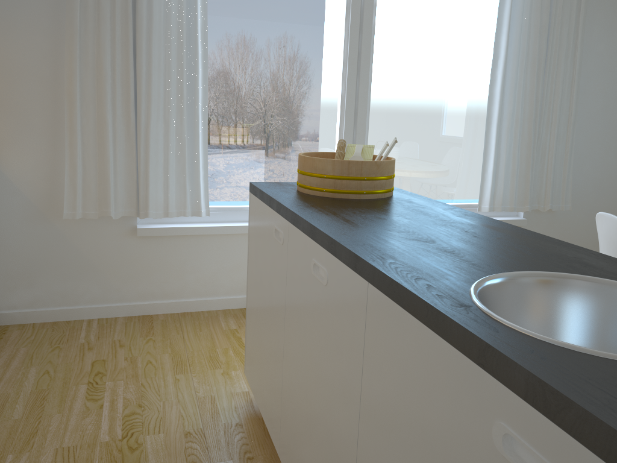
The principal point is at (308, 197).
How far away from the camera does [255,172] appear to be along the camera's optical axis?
337cm

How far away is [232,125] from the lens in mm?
3273

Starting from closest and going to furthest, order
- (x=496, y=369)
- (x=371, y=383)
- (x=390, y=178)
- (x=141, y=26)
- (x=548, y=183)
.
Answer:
(x=496, y=369) < (x=371, y=383) < (x=390, y=178) < (x=141, y=26) < (x=548, y=183)

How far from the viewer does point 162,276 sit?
3.20 meters

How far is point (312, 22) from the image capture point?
10.9 feet

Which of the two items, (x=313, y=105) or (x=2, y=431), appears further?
(x=313, y=105)

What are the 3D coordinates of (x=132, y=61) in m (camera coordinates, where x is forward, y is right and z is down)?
(2.87, -0.95, -0.73)

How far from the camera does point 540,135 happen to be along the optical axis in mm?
3768

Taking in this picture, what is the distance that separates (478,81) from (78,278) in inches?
114

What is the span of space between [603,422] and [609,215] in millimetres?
1835

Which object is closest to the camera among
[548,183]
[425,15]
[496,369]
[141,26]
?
[496,369]

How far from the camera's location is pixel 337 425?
128 cm

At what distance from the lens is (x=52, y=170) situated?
9.57 ft

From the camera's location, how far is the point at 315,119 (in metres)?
3.43

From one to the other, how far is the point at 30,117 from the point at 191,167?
0.88m

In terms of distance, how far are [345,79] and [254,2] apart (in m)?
0.74

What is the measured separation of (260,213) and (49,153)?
1.53 metres

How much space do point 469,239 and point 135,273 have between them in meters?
2.32

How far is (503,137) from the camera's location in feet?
12.2

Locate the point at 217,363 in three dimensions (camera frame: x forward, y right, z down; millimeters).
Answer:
(2636, -448, 820)

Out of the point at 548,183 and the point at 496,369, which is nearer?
the point at 496,369

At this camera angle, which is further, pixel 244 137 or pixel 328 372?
pixel 244 137

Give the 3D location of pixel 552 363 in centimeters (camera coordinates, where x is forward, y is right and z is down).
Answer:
(68, 31, 21)
